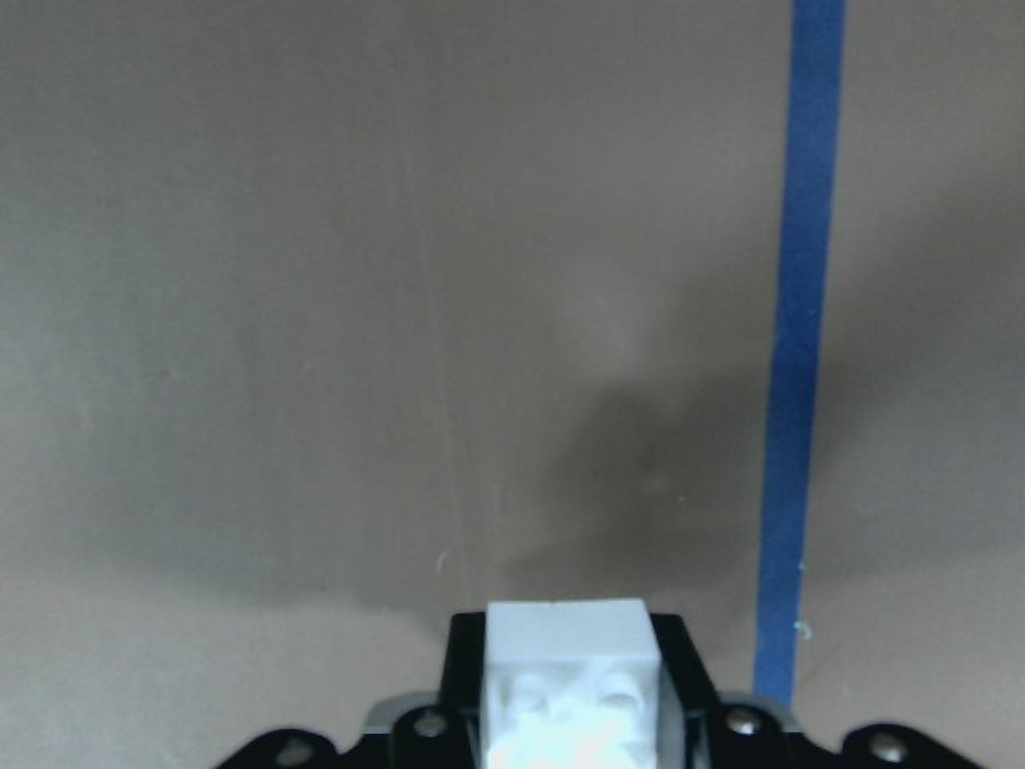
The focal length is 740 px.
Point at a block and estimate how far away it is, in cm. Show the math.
Pixel: (570, 665)
Edge pixels: (484, 684), (657, 684)
Apparent size = 657 − 484 = 173 px
Real size ≈ 2.9 cm
Distance from the camera = focal length × real size / apparent size = 740 × 2.9 / 173 = 12.4 cm
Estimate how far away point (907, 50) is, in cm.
14.3
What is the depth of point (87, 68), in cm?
13.4
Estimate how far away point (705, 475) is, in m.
0.165
